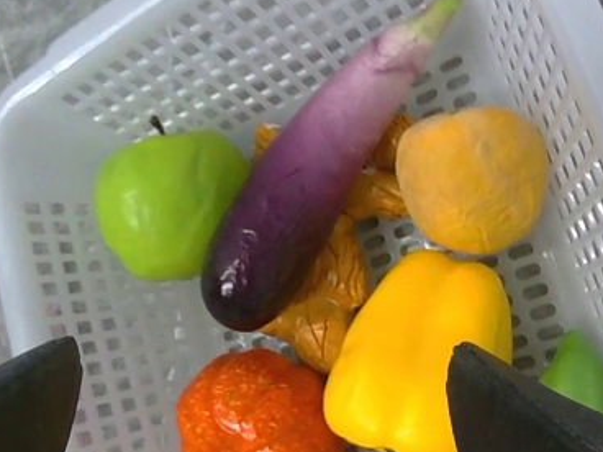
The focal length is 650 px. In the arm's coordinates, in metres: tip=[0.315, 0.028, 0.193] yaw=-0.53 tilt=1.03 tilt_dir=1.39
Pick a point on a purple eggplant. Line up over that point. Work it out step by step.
Purple eggplant: pixel (274, 231)
Where the gripper would land: (411, 340)
Gap right in the image ≈ -0.058 m
Gap up in the image ≈ 0.045 m
Image right, in the arm's axes = (cos(yaw), sin(yaw)) = (cos(-0.53), sin(-0.53)) = (0.863, -0.506)
Image up, in the arm's axes = (-sin(yaw), cos(yaw)) = (0.506, 0.863)
Move = gap right × image right + gap up × image up = -0.058 × (0.863, -0.506) + 0.045 × (0.506, 0.863) = (-0.027, 0.068) m
Target = tip + move = (0.315, 0.028) + (-0.027, 0.068) = (0.288, 0.096) m
Length of the move = √((-0.027)² + 0.068²) = 0.073 m
Lined up already (within 0.02 m)? 0.073 ≥ 0.02, so no
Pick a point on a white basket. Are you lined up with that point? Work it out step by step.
White basket: pixel (233, 30)
Where the gripper would land: (411, 340)
Gap right in the image ≈ -0.079 m
Gap up in the image ≈ 0.136 m
Image right, in the arm's axes = (cos(yaw), sin(yaw)) = (cos(-0.53), sin(-0.53)) = (0.863, -0.506)
Image up, in the arm's axes = (-sin(yaw), cos(yaw)) = (0.506, 0.863)
Move = gap right × image right + gap up × image up = -0.079 × (0.863, -0.506) + 0.136 × (0.506, 0.863) = (0.001, 0.157) m
Target = tip + move = (0.315, 0.028) + (0.001, 0.157) = (0.316, 0.185) m
Length of the move = √(0.001² + 0.157²) = 0.157 m
Lined up (within 0.02 m)? 0.157 ≥ 0.02, so no
